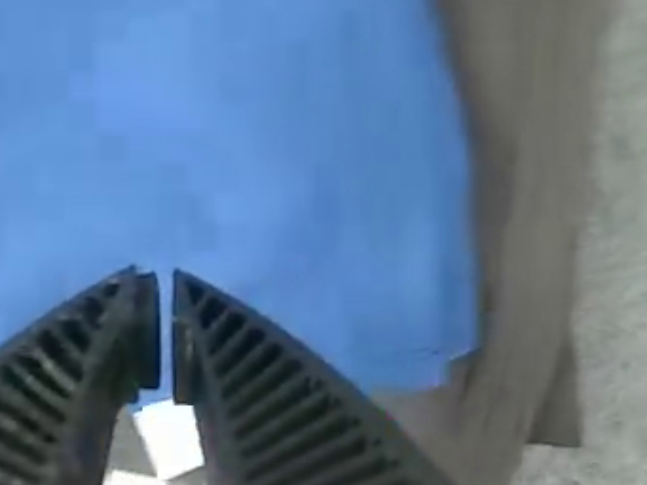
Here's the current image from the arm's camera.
The scene depth at the spot at [462, 305] is 7 inches.
Of the spot at [437, 44] and the spot at [604, 112], the one with the larger depth is the spot at [604, 112].
The camera is separated from the white tag near [166, 442] by 8 inches.
